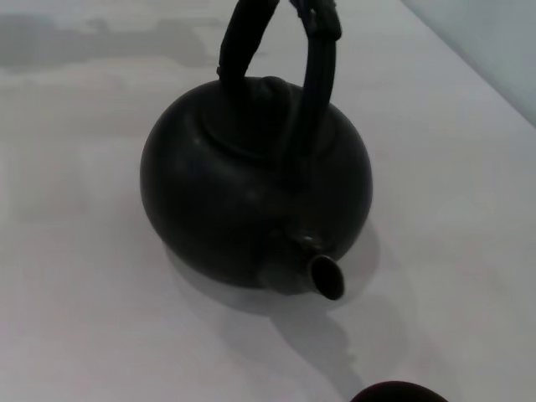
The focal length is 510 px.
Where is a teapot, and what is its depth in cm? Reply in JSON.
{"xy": [251, 183], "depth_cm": 23.2}
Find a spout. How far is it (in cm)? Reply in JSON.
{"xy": [323, 275], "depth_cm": 19.8}
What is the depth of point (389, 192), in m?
0.363
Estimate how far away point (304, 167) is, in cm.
22.8
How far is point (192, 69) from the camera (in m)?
0.438
